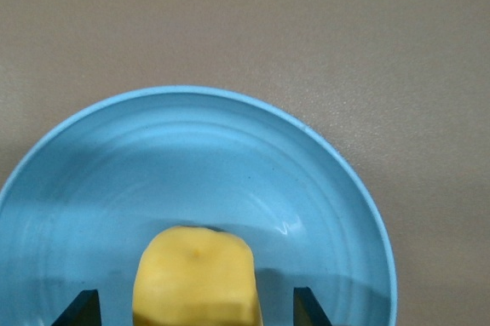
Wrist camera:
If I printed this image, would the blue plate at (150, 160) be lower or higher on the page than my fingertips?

higher

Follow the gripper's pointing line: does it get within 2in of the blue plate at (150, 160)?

no

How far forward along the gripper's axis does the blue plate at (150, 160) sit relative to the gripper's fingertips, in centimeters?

0.9cm

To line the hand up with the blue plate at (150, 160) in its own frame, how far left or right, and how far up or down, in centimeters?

left by 2.3cm / up by 6.9cm

